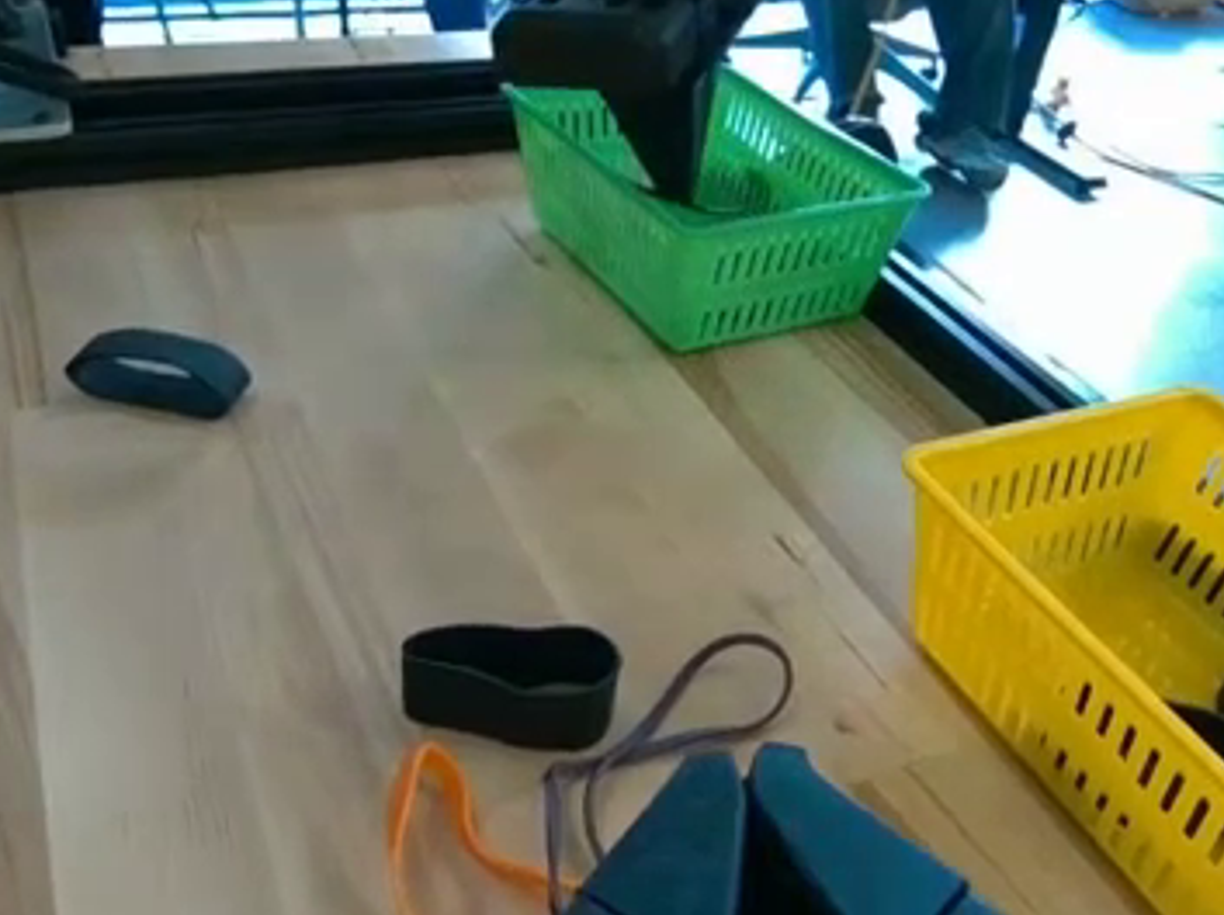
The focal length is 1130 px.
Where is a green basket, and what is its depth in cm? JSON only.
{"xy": [743, 268], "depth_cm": 40.3}
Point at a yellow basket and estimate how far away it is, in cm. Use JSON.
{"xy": [1135, 535], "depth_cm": 34.6}
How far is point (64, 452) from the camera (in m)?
0.35
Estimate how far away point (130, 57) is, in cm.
55.6
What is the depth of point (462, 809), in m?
0.26
